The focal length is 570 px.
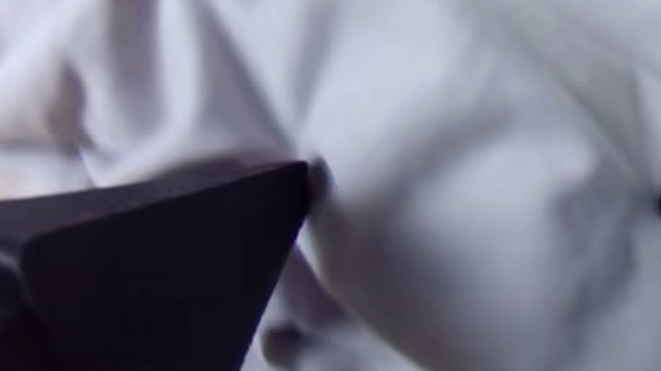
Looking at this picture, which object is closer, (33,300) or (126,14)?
(33,300)

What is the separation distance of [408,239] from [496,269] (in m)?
0.020

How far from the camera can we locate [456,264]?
119mm

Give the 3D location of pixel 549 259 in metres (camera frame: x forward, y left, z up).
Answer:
(0.112, -0.044, -0.017)

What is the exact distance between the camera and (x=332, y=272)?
131 millimetres

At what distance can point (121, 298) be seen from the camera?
68mm

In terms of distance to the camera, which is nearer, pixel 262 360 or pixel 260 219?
pixel 260 219

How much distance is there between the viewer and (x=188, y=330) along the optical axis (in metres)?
0.082

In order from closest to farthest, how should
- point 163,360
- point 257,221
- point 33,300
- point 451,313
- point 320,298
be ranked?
point 33,300, point 163,360, point 257,221, point 451,313, point 320,298

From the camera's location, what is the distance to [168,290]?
0.077m

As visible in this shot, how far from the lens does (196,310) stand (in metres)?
0.084

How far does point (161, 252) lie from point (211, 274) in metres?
0.014

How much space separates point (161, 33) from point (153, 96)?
16 mm

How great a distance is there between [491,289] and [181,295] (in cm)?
6.6

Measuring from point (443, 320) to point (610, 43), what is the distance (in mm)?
91

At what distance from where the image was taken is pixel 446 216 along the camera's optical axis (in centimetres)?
11.9

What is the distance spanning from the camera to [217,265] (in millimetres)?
88

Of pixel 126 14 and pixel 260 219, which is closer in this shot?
pixel 260 219

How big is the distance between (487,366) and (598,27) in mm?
100

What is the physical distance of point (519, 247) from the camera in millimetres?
114

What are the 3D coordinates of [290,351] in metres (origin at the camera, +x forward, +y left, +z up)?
(0.144, 0.012, -0.043)

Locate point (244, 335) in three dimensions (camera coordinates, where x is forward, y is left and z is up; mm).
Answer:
(98, 16, -27)

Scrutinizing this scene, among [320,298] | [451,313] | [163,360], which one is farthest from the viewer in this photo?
[320,298]
